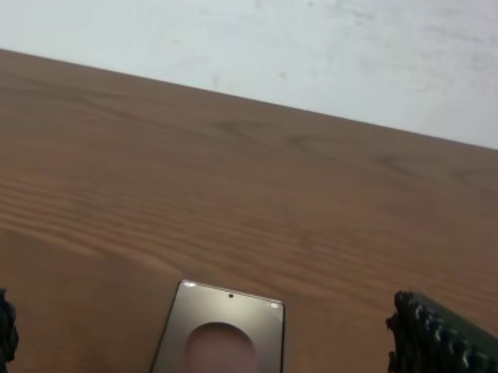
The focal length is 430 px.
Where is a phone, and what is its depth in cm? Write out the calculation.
Position in the image: (219, 352)
Edge pixels: (161, 340), (282, 345)
Span in pixels = sqrt((282 - 161)^2 + (345 - 340)^2) = 121 px
Physical span: about 7.9 cm
Distance from the camera = focal length * physical span / span in pixels = 430 * 7.9 / 121 = 28.1 cm
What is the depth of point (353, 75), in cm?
58.5
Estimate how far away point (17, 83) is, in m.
0.547
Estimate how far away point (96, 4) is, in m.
0.584
